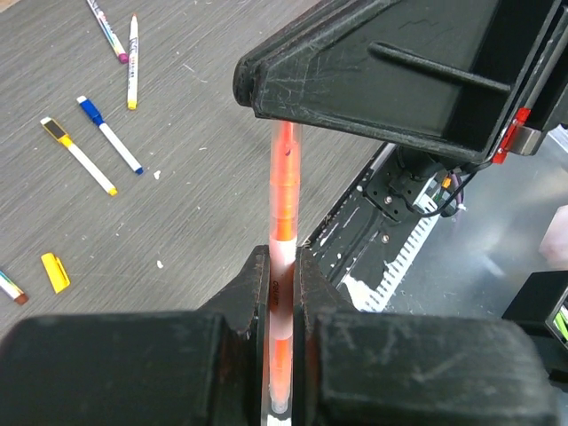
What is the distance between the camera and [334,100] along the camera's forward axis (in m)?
0.102

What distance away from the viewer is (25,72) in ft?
1.297

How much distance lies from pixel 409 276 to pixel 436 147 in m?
0.399

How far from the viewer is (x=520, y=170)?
1.923 feet

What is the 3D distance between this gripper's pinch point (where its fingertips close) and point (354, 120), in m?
0.067

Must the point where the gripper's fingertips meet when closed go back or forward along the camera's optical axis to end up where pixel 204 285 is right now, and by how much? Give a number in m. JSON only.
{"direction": "forward", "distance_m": 0.254}

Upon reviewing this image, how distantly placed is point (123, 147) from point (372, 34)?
0.372 m

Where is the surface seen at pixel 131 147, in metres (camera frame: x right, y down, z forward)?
(-0.182, -0.079, 0.412)

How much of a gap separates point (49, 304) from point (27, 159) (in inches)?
6.32

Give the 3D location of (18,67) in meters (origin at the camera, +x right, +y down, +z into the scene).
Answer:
(-0.305, -0.168, 0.394)

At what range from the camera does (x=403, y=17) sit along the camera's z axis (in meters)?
0.099

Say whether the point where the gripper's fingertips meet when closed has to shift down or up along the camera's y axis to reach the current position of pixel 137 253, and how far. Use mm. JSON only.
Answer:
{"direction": "down", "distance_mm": 27}

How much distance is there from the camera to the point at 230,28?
486 mm

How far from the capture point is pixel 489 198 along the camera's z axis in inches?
21.79

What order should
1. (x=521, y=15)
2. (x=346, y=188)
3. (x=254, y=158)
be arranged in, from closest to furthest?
(x=521, y=15) < (x=254, y=158) < (x=346, y=188)

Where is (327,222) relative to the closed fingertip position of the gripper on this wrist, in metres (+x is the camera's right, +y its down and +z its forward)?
(0.061, -0.006, 0.317)

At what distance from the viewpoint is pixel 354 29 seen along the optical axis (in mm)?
95

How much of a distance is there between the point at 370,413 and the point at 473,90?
11.5 centimetres

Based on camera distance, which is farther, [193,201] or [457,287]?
[457,287]

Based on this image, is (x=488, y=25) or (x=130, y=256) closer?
(x=488, y=25)

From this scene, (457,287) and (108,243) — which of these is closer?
(108,243)

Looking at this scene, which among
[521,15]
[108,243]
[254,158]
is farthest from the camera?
[254,158]

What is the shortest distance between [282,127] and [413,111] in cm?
4.5

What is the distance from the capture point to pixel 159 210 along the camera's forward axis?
40.6 centimetres

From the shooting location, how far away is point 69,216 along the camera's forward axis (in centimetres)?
37.7

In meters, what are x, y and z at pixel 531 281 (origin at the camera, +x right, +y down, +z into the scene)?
(0.377, 0.103, 0.524)

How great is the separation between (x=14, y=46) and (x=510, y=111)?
0.506 metres
